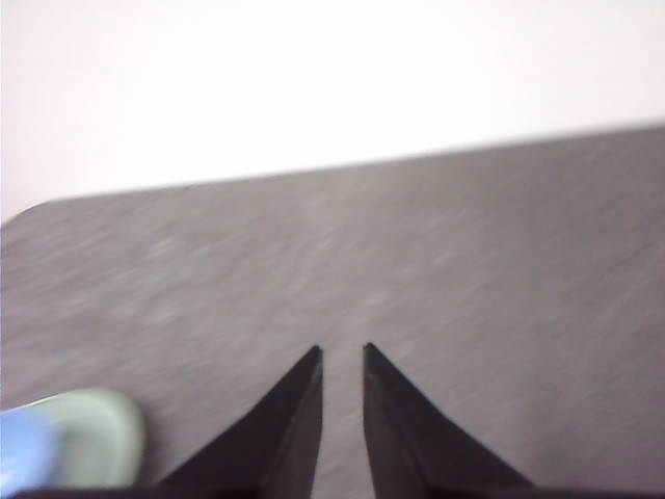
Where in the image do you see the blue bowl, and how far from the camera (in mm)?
(23, 447), 368 mm

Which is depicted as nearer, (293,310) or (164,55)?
(293,310)

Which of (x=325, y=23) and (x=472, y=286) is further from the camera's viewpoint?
(x=325, y=23)

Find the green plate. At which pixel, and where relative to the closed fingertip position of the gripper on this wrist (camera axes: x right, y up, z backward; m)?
[99,443], offset (-0.197, -0.129, -0.258)

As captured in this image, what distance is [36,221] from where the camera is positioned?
0.904 metres

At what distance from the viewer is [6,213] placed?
1.030 metres

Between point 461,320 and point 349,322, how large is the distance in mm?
108

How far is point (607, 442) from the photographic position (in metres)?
0.312

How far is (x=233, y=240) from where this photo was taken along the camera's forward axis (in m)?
0.660

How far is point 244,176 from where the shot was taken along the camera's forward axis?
2.797 feet

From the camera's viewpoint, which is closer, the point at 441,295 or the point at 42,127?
the point at 441,295

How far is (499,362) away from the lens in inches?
15.18

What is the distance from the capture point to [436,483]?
2.61 inches

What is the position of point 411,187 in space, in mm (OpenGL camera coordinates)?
(103, 87, -678)

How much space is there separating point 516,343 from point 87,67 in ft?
2.639

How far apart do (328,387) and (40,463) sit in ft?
0.760

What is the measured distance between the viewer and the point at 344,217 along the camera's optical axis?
0.646 meters

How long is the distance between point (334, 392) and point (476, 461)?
336mm

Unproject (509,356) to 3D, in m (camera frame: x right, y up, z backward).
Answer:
(0.140, -0.090, -0.390)
